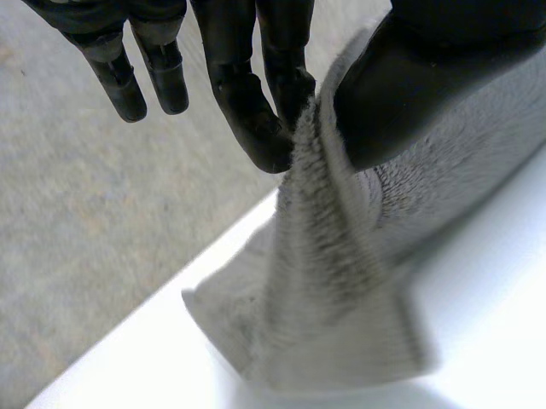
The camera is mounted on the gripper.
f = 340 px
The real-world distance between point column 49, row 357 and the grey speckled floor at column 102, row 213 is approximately 22.3cm.
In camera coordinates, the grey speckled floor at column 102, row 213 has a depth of 52.3cm.
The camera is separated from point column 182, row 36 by 58.3cm.
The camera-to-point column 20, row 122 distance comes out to 47.5cm.
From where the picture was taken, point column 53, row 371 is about 49.0cm away.
